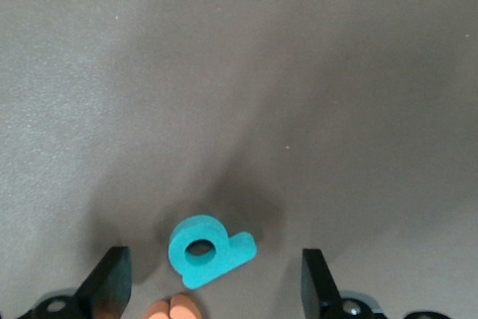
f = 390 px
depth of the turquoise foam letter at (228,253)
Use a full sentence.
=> The camera is separated from the turquoise foam letter at (228,253) by 15.1 centimetres.
